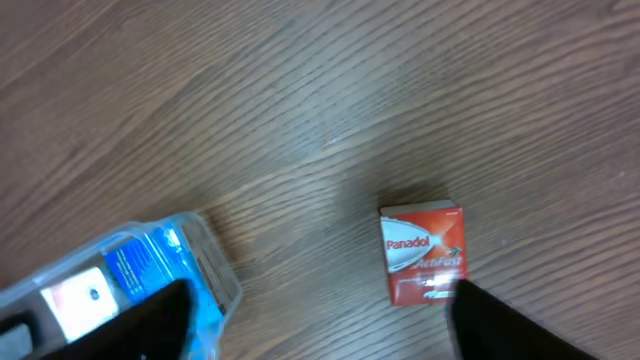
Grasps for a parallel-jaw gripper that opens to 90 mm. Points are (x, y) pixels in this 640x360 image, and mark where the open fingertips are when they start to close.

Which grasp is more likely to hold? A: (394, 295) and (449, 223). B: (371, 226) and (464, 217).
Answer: B

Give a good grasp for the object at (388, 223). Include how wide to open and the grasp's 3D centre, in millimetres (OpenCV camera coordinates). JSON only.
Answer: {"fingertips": [[373, 253], [468, 242]], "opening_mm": 90, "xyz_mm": [99, 67, 311]}

